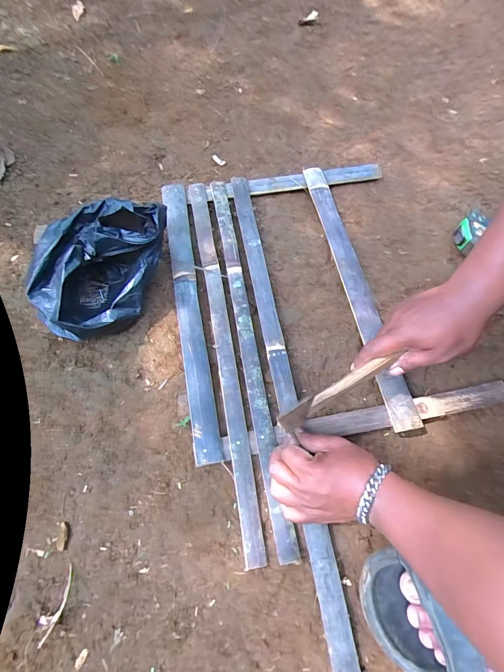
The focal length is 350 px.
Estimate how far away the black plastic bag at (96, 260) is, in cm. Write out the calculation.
Endpoints: (96, 201), (96, 336)
Real size ~ 19.3 cm
Apparent size = 336 - 201 = 135 px
Distance from the camera = focal length * real size / apparent size = 350 * 19.3 / 135 = 50.0 cm
